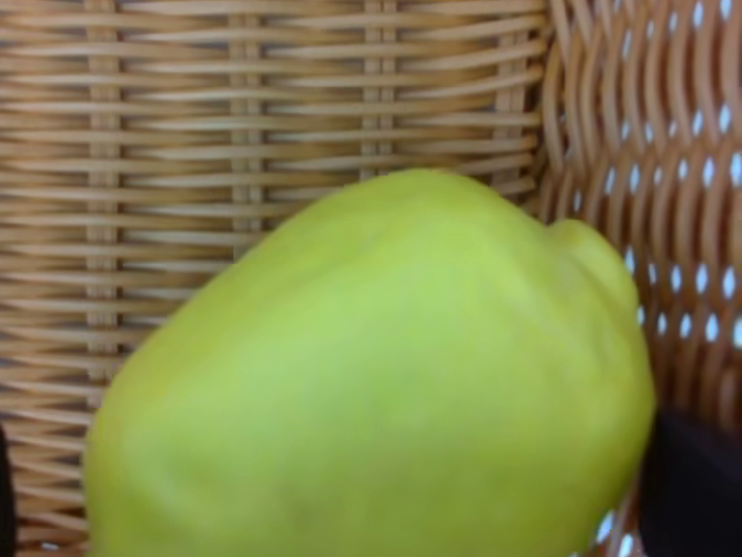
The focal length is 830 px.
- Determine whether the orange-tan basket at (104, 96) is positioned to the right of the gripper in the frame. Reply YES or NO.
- NO
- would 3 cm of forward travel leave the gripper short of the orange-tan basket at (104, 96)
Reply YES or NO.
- YES
